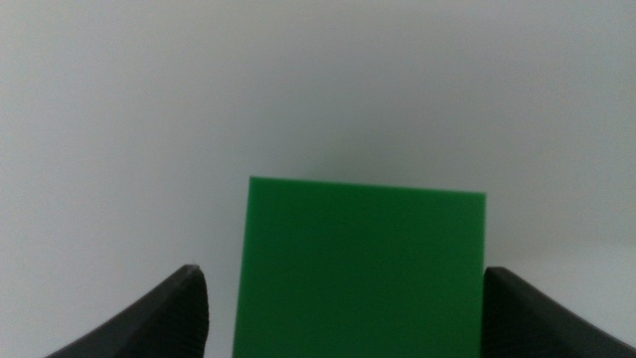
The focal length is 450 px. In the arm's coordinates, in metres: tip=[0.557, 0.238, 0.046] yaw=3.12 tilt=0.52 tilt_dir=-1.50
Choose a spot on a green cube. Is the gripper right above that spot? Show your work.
Green cube: pixel (364, 268)
Where the gripper would land: (343, 297)
Error right in the image ≈ 0.005 m
Error up in the image ≈ 0.008 m
Image right, in the arm's axes = (cos(yaw), sin(yaw)) = (cos(3.12), sin(3.12)) = (-1.000, 0.022)
Image up, in the arm's axes = (-sin(yaw), cos(yaw)) = (-0.022, -1.000)
Move = error right · image right + error up · image up = 0.005 · (-1.000, 0.022) + 0.008 · (-0.022, -1.000) = (-0.005, -0.008) m
Target = tip + move = (0.557, 0.238) + (-0.005, -0.008) = (0.552, 0.230) m
Distance to move = √((-0.005)² + (-0.008)²) = 0.009 m
Lined up (within 0.02 m)? 0.009 < 0.02, so yes
